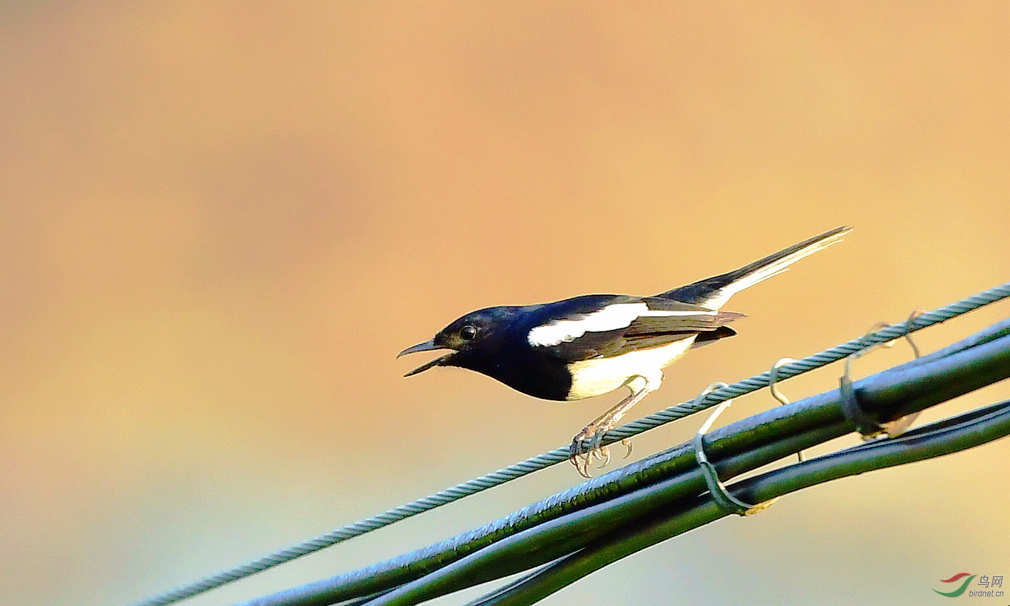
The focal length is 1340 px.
The bird at x=603, y=342 appears at a camera distance of 0.554 meters.
Of the spot at x=480, y=327 and the spot at x=911, y=416, the more remote from the camera is the spot at x=480, y=327.
Straight-line distance, the bird at x=603, y=342 to the spot at x=575, y=315: 0.017 meters.
Measured from the camera, the spot at x=575, y=315 is 0.561 meters away.
